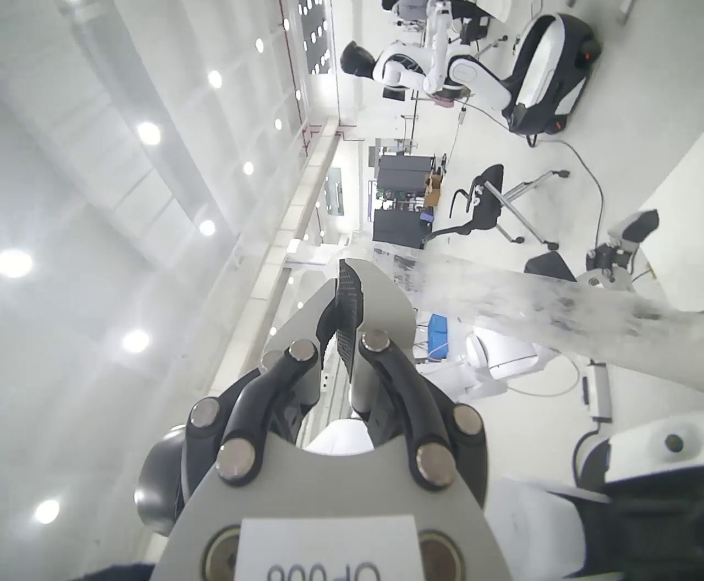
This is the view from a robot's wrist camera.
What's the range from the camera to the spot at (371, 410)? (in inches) about 3.7 inches
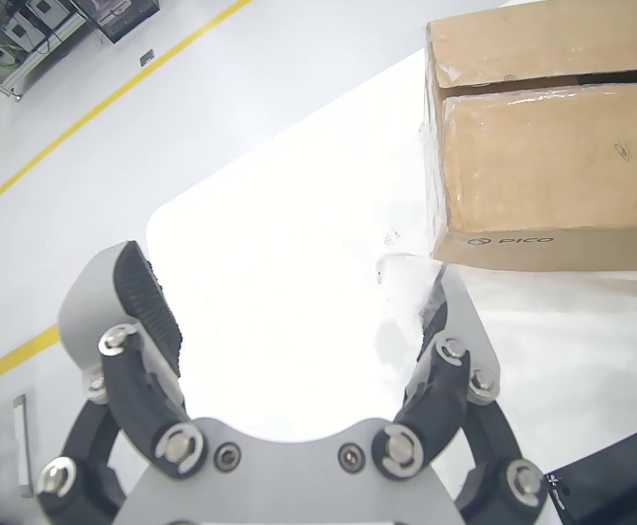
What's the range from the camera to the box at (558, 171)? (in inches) about 9.1 inches
